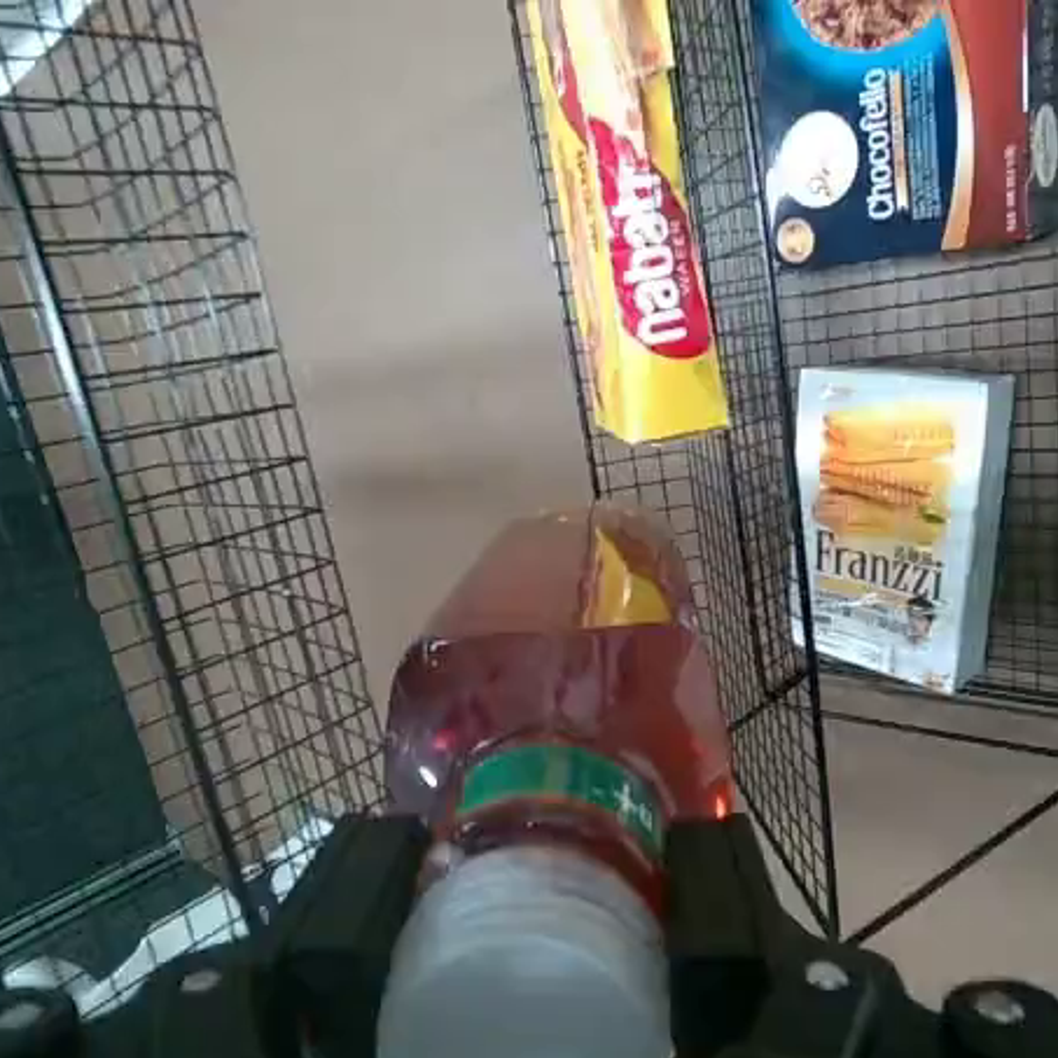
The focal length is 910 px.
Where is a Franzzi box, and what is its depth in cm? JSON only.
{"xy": [900, 526], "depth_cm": 45.1}
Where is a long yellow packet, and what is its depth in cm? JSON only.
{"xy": [631, 211], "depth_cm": 29.6}
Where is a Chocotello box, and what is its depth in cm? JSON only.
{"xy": [900, 120], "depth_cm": 38.0}
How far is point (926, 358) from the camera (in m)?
0.466
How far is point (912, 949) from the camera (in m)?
0.592
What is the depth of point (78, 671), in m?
1.532
